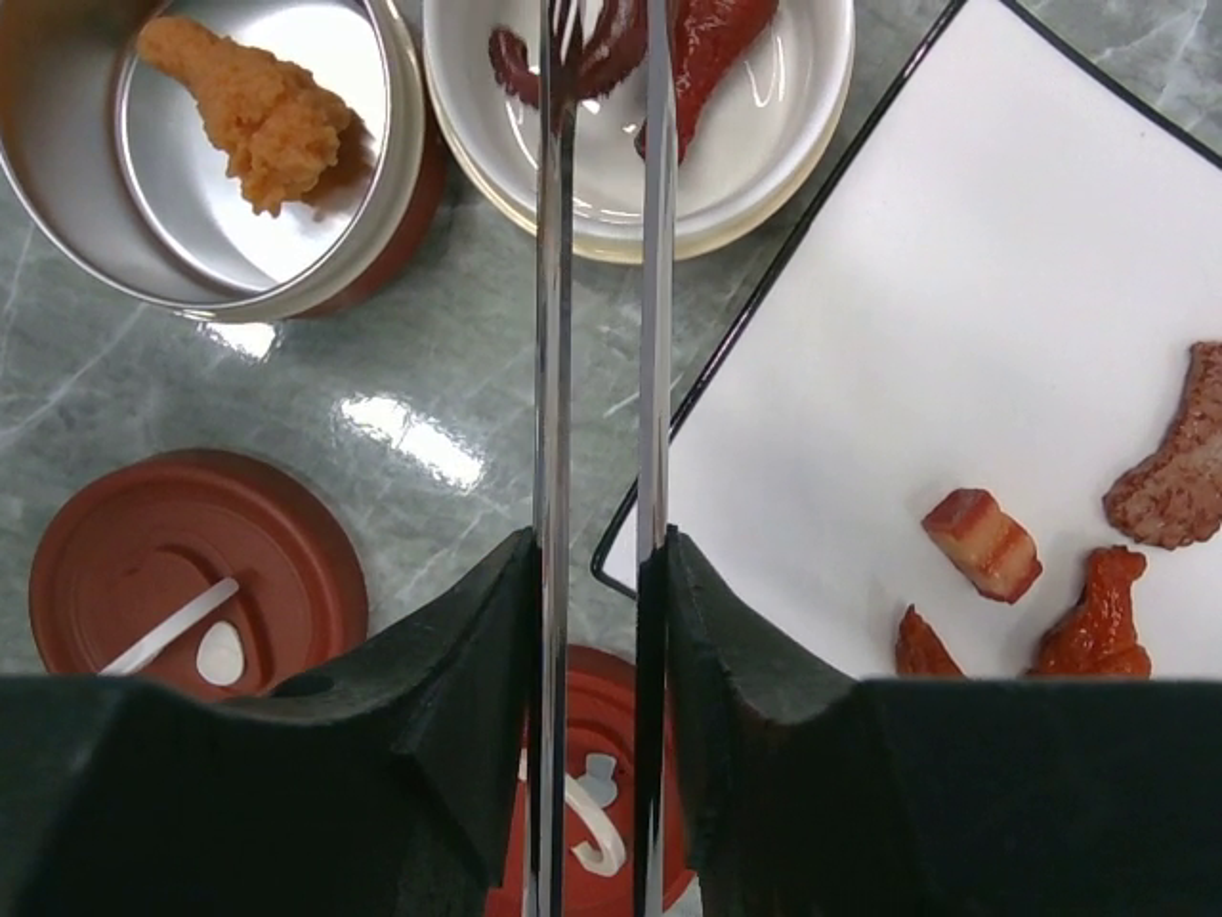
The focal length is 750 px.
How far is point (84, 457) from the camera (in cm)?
27.1
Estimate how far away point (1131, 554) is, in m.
0.247
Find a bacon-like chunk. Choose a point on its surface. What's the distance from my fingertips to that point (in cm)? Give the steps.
Where the fingertips would meet: at (598, 547), depth ≈ 14.9 cm
Bacon-like chunk: at (990, 549), depth ≈ 24.0 cm
Ahead = object depth - fingertip depth = 24.0 - 14.9 = 9.1 cm
Right of the fingertips ≈ 12.2 cm
Down from the fingertips ≈ 1.2 cm
Straight-line distance = √(ahead² + right² + down²) = √(9.1² + 12.2² + 1.2²) = 15.3 cm
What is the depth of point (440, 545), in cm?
27.3
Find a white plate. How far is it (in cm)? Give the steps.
Pixel: (990, 300)
Opposite edges: (791, 245), (1120, 471)
Apparent size = √((1120 - 791)² + (471 - 245)²) = 399 px
True size ≈ 13.6 cm
Distance = focal length · true size / apparent size = 750 · 13.6 / 399 = 25.6 cm
